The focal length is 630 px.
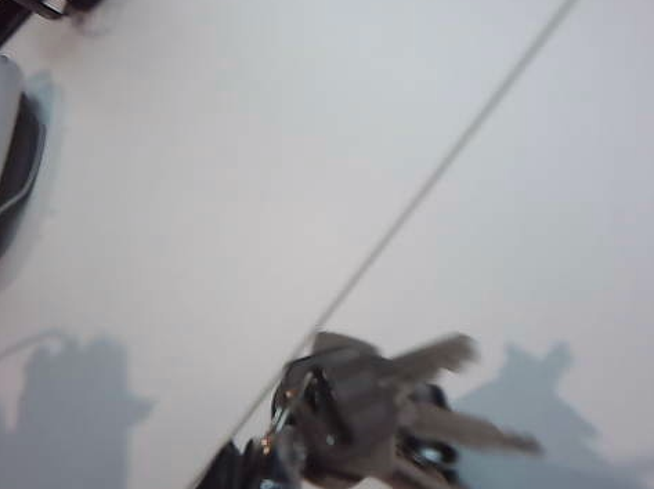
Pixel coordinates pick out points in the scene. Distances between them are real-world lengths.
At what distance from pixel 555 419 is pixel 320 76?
0.182 meters

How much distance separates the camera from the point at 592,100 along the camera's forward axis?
0.206 meters

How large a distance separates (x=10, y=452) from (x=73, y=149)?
0.644ft

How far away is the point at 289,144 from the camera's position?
0.954ft

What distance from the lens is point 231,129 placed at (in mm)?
323

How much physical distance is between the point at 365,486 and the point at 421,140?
127 mm

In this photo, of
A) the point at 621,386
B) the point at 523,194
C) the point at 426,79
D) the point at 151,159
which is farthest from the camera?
the point at 151,159

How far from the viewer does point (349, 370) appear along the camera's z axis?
0.107m

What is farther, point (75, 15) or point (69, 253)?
point (75, 15)

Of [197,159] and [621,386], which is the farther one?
[197,159]

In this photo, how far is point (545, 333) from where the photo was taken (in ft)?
0.632

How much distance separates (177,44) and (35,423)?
0.233 m

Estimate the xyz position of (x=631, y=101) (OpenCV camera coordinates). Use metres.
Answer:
(0.095, -0.045, 0.198)

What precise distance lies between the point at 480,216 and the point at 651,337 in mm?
65

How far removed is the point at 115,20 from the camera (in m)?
0.460

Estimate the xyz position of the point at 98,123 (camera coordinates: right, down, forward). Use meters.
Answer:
(-0.154, -0.081, 0.417)

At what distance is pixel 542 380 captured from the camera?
0.189 meters

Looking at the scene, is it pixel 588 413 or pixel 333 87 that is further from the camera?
pixel 333 87

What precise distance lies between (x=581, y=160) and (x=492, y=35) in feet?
0.219

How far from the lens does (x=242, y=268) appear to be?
28.2cm

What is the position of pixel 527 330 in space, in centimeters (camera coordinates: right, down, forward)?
(6.1, 2.6, 19.6)

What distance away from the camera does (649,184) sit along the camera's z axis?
0.616ft

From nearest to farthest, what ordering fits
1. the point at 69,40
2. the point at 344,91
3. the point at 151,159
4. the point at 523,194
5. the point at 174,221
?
the point at 523,194 → the point at 344,91 → the point at 174,221 → the point at 151,159 → the point at 69,40
